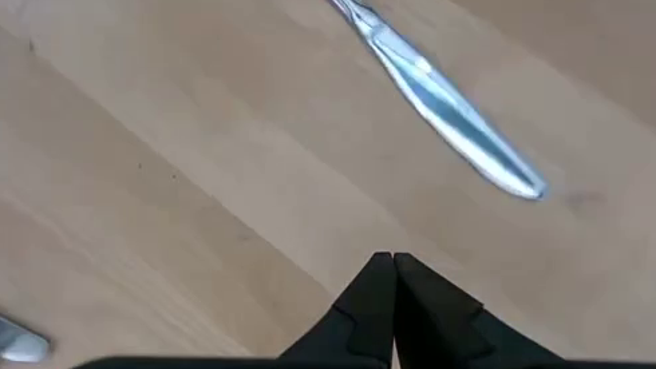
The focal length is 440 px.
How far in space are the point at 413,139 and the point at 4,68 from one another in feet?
0.76

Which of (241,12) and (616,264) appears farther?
(241,12)

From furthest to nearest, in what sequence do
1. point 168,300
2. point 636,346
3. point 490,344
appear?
1. point 168,300
2. point 636,346
3. point 490,344

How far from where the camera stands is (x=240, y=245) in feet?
0.70

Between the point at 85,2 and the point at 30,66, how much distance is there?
0.156 ft

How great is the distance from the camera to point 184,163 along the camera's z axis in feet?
0.73

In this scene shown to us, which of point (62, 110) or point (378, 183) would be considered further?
point (62, 110)

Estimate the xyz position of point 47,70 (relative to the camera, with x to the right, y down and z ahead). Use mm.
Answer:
(-154, -63, 246)

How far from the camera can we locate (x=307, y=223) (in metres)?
0.21

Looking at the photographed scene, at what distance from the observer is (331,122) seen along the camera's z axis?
207mm

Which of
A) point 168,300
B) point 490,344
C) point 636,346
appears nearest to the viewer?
point 490,344

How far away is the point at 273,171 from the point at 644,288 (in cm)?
17.1

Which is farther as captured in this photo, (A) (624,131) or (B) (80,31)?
(B) (80,31)

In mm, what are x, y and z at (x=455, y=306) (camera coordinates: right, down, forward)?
(22, 21, 72)

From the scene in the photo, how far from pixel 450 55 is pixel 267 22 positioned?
9.2 cm

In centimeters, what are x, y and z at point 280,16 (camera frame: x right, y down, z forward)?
(-2.3, -8.3, 21.7)

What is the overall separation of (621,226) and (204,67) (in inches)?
8.21

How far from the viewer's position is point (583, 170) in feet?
0.59

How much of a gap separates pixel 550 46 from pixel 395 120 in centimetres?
7.6

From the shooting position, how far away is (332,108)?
20.7 cm

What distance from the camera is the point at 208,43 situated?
0.23 m

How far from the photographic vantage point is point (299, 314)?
0.20 metres

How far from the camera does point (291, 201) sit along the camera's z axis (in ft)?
0.69
